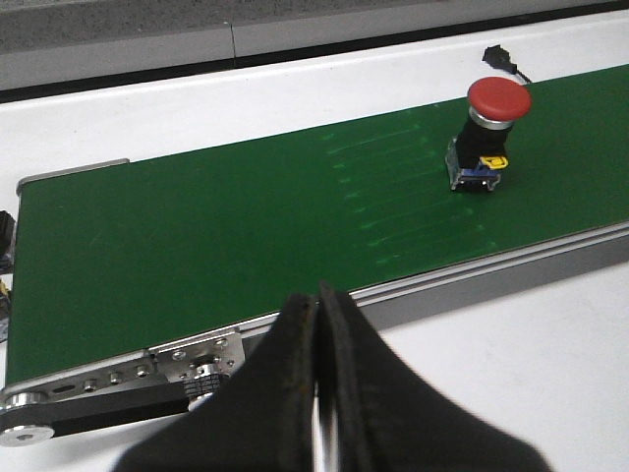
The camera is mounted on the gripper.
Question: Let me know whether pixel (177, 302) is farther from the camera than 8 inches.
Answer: yes

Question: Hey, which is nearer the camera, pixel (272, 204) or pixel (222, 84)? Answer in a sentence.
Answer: Between pixel (272, 204) and pixel (222, 84), the lens is nearest to pixel (272, 204).

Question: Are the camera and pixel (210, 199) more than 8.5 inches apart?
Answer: yes

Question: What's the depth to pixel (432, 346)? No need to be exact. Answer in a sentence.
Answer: As far as I can tell, pixel (432, 346) is 14 inches from the camera.

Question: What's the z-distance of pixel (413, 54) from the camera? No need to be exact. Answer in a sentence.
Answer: The depth at pixel (413, 54) is 22 inches.

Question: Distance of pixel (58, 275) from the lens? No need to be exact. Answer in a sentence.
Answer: The camera is separated from pixel (58, 275) by 12 inches.

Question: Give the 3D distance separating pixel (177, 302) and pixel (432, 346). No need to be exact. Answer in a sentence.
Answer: From pixel (177, 302) to pixel (432, 346) it is 7 inches.

